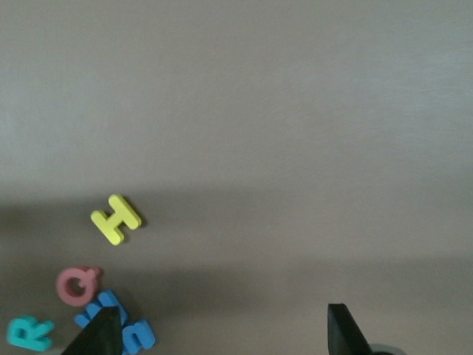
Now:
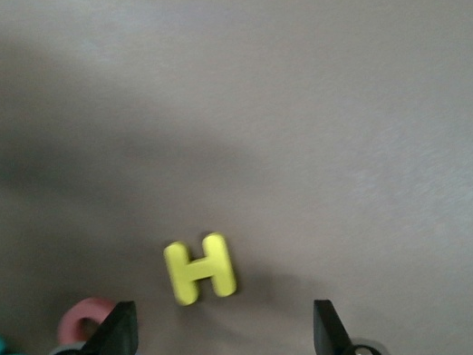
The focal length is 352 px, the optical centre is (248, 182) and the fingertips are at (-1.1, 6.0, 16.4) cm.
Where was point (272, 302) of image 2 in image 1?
[176, 222]
